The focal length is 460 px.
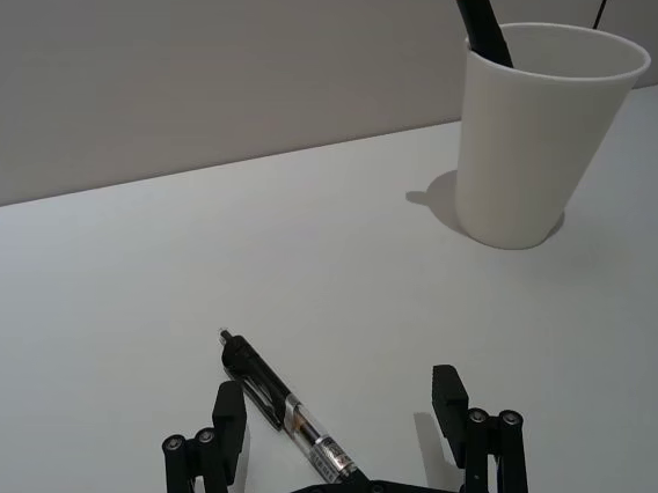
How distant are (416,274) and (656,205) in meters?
0.203

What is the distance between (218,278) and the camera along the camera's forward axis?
0.898 ft

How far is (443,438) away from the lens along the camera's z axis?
204 mm

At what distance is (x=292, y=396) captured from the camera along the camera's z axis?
20.8 cm

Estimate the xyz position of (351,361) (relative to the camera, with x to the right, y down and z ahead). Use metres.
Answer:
(0.011, 0.059, 0.234)

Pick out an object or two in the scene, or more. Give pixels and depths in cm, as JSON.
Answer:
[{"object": "cup", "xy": [543, 141], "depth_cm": 22.9}, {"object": "white table", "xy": [109, 301], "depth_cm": 25.7}]

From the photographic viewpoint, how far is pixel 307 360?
23.4 centimetres

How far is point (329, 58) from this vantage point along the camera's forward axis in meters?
0.329

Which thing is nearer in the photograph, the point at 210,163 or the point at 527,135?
the point at 527,135

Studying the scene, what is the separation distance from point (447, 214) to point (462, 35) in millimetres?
152

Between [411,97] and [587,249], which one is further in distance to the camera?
[411,97]

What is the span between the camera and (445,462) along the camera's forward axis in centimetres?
19.7

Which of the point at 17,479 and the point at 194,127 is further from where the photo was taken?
the point at 194,127

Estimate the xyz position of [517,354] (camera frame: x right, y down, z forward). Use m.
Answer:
(0.097, 0.056, 0.238)

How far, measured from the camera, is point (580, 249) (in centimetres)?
30.0

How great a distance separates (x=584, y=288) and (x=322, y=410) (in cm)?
17.4

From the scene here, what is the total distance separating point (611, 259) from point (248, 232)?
23.5 centimetres

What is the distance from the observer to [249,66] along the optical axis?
310 mm
